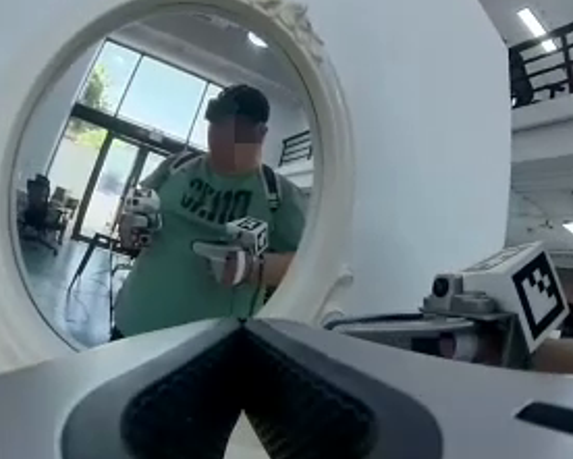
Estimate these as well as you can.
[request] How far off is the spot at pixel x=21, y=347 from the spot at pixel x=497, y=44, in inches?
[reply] 57.8 inches
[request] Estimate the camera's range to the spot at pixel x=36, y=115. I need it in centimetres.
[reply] 31.5 centimetres
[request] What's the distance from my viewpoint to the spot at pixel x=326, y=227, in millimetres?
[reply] 510 millimetres
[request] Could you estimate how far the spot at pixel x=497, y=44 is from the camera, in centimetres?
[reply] 89.5 centimetres
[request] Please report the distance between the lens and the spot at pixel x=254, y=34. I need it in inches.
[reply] 17.6 inches
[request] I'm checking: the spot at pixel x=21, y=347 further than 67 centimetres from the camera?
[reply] no
